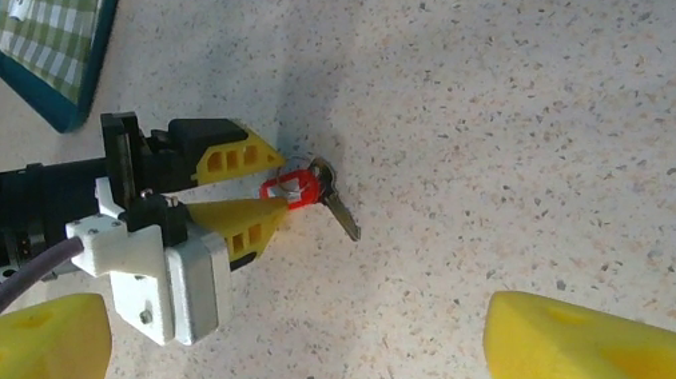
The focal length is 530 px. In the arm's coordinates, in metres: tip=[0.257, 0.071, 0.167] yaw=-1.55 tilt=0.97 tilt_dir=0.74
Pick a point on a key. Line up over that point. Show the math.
Key: pixel (337, 210)
Going straight down, the gripper lands at: (575, 270)
Offset right in the picture ≈ -0.118 m
Offset up in the picture ≈ 0.028 m
Picture right, in the arm's axes = (cos(yaw), sin(yaw)) = (cos(-1.55), sin(-1.55)) = (0.021, -1.000)
Picture up, in the arm's axes = (-sin(yaw), cos(yaw)) = (1.000, 0.021)
Move = offset right * picture right + offset up * picture up = -0.118 * (0.021, -1.000) + 0.028 * (1.000, 0.021) = (0.026, 0.119) m
Target = tip + move = (0.257, 0.071) + (0.026, 0.119) = (0.283, 0.190) m
Length of the move = sqrt(0.026^2 + 0.119^2) = 0.122 m
Lined up before the move (within 0.02 m)? 0.122 >= 0.02, so no
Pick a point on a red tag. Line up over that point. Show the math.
Red tag: pixel (293, 187)
Going straight down, the gripper lands at: (575, 270)
Offset right in the picture ≈ -0.146 m
Offset up in the picture ≈ 0.043 m
Picture right, in the arm's axes = (cos(yaw), sin(yaw)) = (cos(-1.55), sin(-1.55)) = (0.021, -1.000)
Picture up, in the arm's axes = (-sin(yaw), cos(yaw)) = (1.000, 0.021)
Move = offset right * picture right + offset up * picture up = -0.146 * (0.021, -1.000) + 0.043 * (1.000, 0.021) = (0.040, 0.147) m
Target = tip + move = (0.257, 0.071) + (0.040, 0.147) = (0.297, 0.218) m
Length of the move = sqrt(0.040^2 + 0.147^2) = 0.152 m
Lined up before the move (within 0.02 m)? 0.152 >= 0.02, so no
